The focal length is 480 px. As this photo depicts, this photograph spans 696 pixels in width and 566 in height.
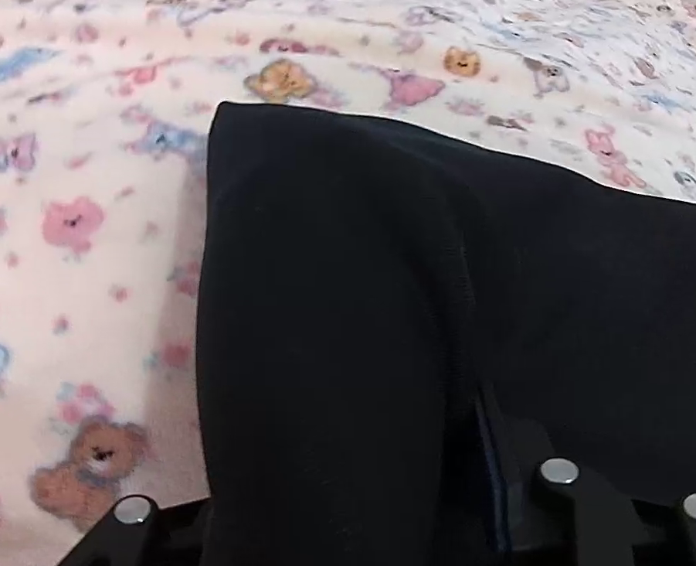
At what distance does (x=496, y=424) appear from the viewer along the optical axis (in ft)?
0.305

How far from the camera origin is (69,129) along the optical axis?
189mm

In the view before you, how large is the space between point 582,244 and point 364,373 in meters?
0.094

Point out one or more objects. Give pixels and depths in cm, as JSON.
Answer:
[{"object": "bedspread", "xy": [33, 226], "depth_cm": 15.7}]

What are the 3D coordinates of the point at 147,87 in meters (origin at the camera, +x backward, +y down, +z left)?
(-0.214, -0.097, 0.106)

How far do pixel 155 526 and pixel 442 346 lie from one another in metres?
0.077

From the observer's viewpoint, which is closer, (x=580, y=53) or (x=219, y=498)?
(x=219, y=498)

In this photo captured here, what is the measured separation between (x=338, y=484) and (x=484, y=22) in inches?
15.23

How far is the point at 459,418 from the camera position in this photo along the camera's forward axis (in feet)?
0.357

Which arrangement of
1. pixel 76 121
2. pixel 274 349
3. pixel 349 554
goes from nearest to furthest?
pixel 349 554 → pixel 274 349 → pixel 76 121

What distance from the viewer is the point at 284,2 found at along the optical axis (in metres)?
0.305

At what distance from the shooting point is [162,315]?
146 millimetres

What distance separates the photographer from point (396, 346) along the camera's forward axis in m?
0.107

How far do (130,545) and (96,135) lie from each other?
7.27 inches

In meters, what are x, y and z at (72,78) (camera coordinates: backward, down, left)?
(-0.213, -0.108, 0.157)

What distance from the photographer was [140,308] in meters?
0.147

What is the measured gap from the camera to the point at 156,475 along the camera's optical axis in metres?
0.117

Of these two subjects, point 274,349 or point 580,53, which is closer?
point 274,349
